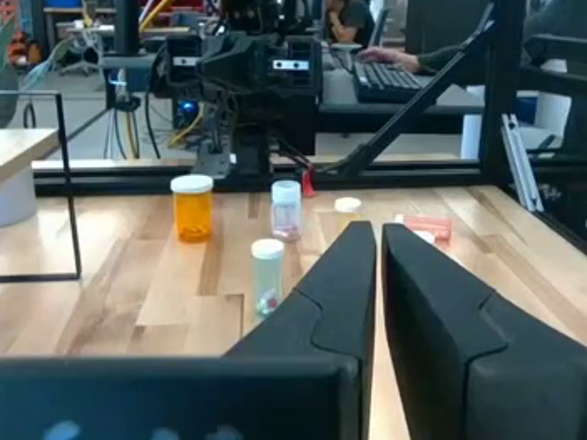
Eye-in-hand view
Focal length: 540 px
If a spotlight sweeping sideways lit the yellow medicine bottle seen at x=193, y=186 first and then the small bottle seen at x=285, y=223, which way was it moving, left or right?

right

Would telling the robot to swing its gripper rightward in the camera frame send it away from it or toward it, with respect to the small bottle seen at x=285, y=223?

away from it

